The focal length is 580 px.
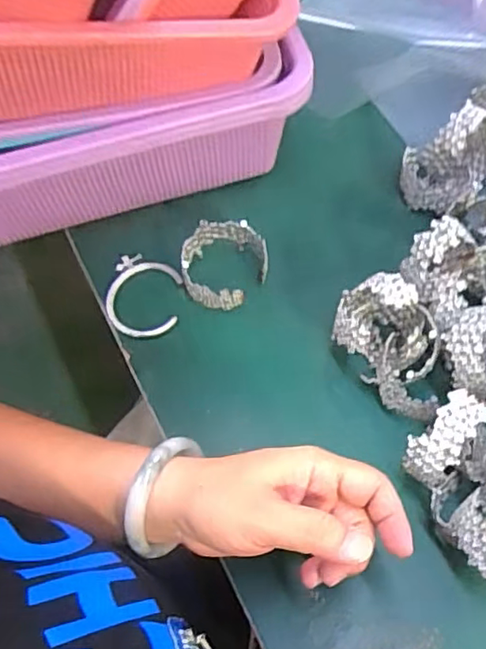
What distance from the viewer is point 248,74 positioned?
0.457m

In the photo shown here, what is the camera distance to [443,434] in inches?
12.65

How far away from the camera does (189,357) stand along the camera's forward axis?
43.7 cm

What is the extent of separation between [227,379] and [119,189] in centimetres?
16.1

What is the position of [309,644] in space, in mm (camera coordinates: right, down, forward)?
(38, 189, 312)

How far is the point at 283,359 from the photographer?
430mm

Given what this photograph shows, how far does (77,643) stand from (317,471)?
13.4 cm

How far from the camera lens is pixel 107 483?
0.317 metres

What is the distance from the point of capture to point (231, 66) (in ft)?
1.479

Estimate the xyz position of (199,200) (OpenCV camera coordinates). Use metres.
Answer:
(-0.031, -0.089, 0.510)

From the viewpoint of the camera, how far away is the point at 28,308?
1400 millimetres

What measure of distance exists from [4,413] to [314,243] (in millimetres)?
259

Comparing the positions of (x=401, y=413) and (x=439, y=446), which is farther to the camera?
(x=401, y=413)

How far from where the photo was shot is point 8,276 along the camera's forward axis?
4.663 ft

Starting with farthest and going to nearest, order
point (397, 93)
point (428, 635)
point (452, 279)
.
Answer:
point (397, 93) > point (452, 279) > point (428, 635)

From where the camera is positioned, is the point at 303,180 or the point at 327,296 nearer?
the point at 327,296

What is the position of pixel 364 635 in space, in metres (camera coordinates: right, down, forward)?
(0.072, 0.185, 0.311)

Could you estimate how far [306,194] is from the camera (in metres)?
0.521

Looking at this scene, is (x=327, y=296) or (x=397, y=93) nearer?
(x=327, y=296)

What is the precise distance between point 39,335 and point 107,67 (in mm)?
1046

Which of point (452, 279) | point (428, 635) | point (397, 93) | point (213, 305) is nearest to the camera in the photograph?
point (428, 635)

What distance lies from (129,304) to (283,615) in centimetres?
25.0

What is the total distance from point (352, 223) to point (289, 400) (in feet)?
0.548
